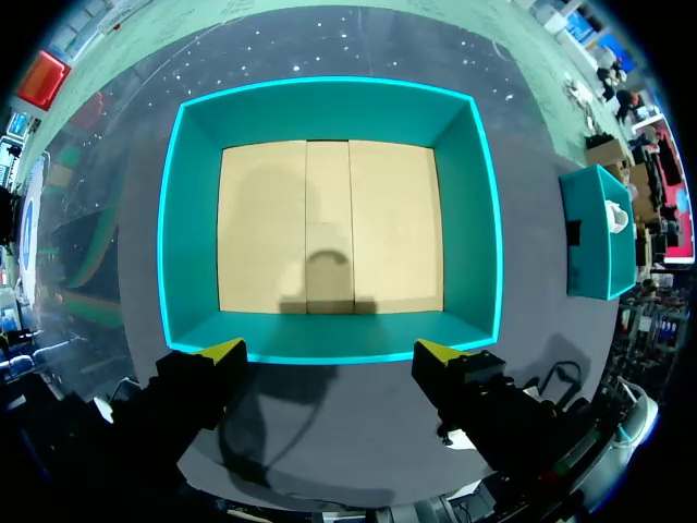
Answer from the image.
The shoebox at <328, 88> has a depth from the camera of 21 centimetres.
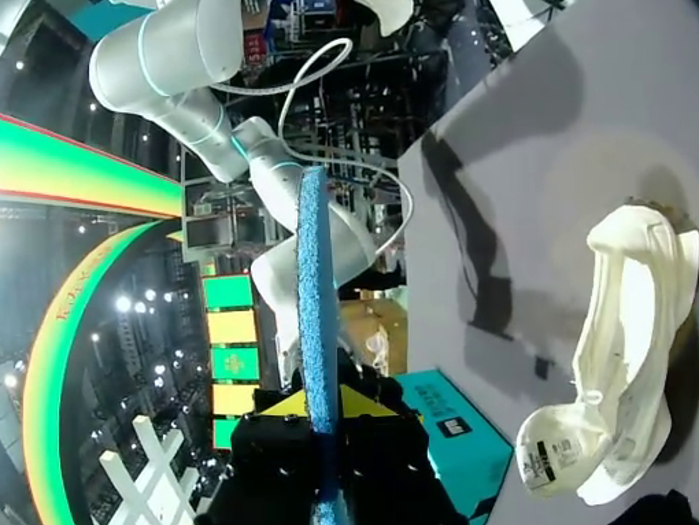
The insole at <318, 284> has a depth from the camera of 8 centimetres.
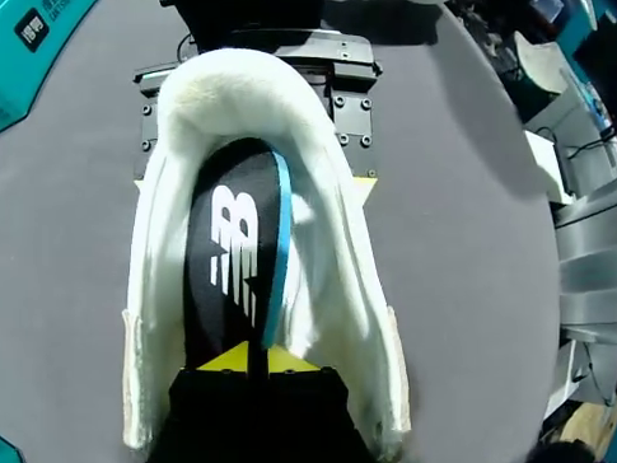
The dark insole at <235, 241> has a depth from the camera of 10 centimetres.
